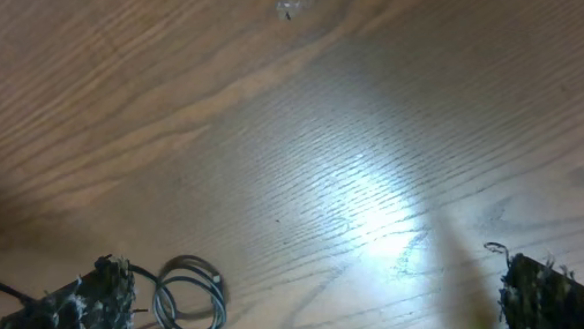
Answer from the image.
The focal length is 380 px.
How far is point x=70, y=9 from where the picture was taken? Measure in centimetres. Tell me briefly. Seen from the camera, point x=70, y=9 lies at a depth of 29.2 cm.
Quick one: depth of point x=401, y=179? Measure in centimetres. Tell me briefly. Point x=401, y=179 has a depth from the camera of 31.5 cm.
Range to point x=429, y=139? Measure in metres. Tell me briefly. Point x=429, y=139 appears at a camera distance of 0.297 m.
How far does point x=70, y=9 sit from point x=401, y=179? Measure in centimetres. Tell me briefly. The straight-line distance between point x=401, y=179 and point x=70, y=9 is 29.6 cm.
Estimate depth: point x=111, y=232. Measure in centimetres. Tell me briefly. The estimated depth of point x=111, y=232 from the camera is 38.1 cm.
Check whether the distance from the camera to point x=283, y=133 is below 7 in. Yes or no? No.
